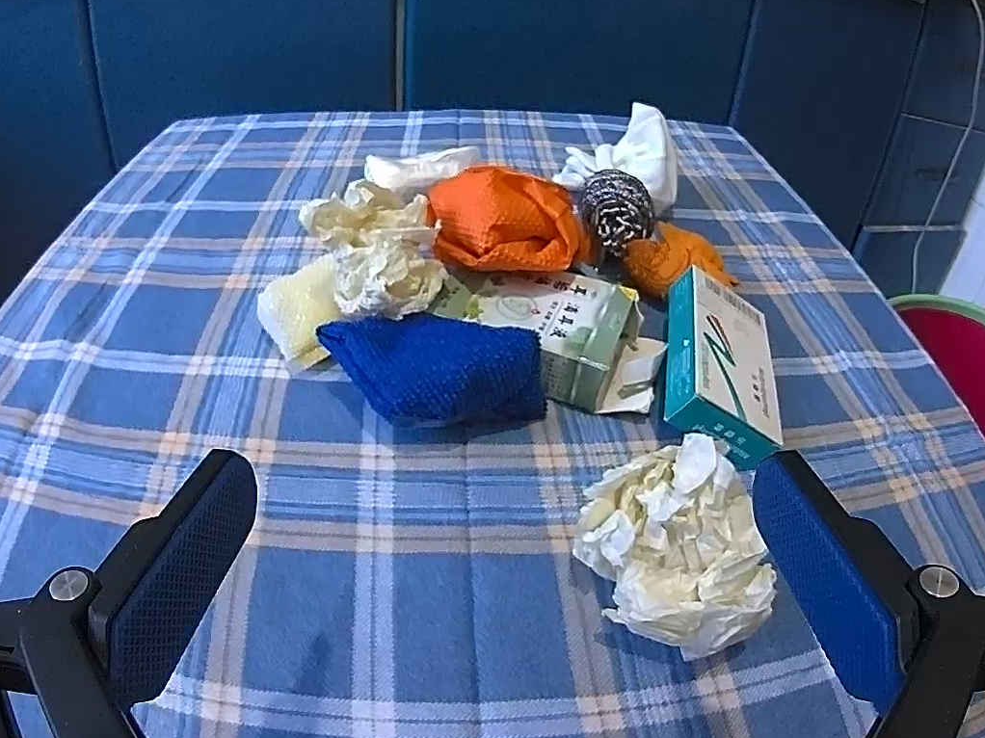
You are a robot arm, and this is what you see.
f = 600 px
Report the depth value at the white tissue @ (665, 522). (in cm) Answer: It's about 15.3 cm away.
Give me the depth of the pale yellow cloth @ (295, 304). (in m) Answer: Somewhere near 0.256 m.
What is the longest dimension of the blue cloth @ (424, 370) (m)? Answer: 0.072 m, roughly.
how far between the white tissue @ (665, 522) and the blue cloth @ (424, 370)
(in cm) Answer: Around 10.0 cm.
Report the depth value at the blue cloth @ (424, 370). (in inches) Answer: Its depth is about 8.3 in.
